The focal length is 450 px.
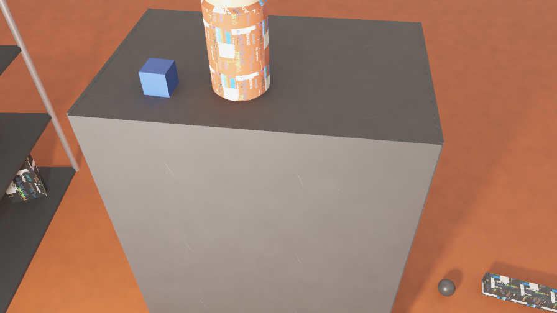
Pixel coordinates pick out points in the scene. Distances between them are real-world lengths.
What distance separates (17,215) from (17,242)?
0.104 metres

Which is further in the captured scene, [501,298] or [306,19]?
[501,298]

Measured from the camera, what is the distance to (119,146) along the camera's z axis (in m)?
0.631

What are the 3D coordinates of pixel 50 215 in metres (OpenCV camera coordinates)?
(-0.672, 0.175, 1.337)

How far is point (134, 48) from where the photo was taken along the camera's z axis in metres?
0.730

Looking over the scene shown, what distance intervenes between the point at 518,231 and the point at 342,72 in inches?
35.94

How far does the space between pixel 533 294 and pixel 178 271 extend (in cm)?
85.1

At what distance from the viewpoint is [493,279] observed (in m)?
1.131

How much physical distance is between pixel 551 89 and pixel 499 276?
1.008 meters

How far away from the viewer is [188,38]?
750mm

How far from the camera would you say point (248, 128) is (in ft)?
1.894

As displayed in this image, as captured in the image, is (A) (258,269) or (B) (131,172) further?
(A) (258,269)

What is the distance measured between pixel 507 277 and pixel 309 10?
1638 millimetres

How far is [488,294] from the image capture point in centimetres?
113.6

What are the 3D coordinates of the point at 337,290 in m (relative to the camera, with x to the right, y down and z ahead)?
(0.105, 0.236, 0.802)

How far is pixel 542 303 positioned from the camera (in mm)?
1098

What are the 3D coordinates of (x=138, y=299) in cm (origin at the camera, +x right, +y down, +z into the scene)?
(-35.2, 36.0, 114.9)

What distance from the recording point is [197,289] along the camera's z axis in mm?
869

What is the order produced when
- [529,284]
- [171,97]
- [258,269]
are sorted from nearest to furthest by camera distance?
[171,97] → [258,269] → [529,284]

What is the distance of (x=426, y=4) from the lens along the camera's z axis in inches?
92.77

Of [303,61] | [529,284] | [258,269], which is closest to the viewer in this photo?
[303,61]

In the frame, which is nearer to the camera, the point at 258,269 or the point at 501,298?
the point at 258,269

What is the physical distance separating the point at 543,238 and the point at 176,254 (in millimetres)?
1032
